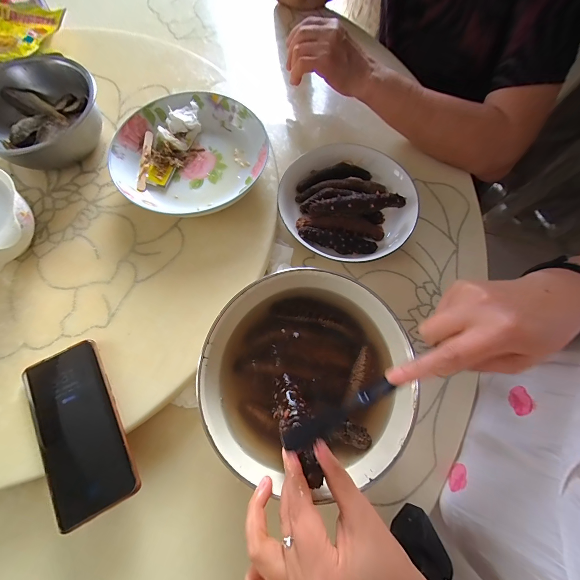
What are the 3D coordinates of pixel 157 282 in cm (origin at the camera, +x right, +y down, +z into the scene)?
(-16.0, -0.9, 32.8)

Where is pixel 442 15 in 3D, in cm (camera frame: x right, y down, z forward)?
(25.2, -45.5, 45.1)

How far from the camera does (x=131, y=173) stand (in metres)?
0.347

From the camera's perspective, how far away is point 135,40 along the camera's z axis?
44.7 centimetres

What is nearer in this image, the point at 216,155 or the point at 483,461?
the point at 483,461

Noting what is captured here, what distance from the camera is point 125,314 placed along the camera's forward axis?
0.312 meters

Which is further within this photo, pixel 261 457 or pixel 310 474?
pixel 261 457

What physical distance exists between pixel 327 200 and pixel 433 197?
0.179 m

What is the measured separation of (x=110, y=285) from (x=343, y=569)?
1.121ft

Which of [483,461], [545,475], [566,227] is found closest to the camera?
[545,475]

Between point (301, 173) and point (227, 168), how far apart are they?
10.5cm

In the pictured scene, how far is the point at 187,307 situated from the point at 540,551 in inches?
14.21

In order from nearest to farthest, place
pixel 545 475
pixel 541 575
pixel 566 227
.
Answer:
pixel 541 575 < pixel 545 475 < pixel 566 227

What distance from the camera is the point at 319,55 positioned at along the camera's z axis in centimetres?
36.8

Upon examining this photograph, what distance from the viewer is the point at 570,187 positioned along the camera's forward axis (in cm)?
98.9

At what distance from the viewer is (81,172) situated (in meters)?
0.372

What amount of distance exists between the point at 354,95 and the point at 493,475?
19.55 inches

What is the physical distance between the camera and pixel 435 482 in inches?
11.66

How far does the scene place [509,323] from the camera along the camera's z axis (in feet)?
0.603

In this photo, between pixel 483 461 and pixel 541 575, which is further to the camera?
pixel 483 461

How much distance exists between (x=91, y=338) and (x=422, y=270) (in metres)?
0.417

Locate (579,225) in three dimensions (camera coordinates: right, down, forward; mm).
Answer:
(1097, -246, 1030)

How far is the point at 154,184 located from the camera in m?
0.353
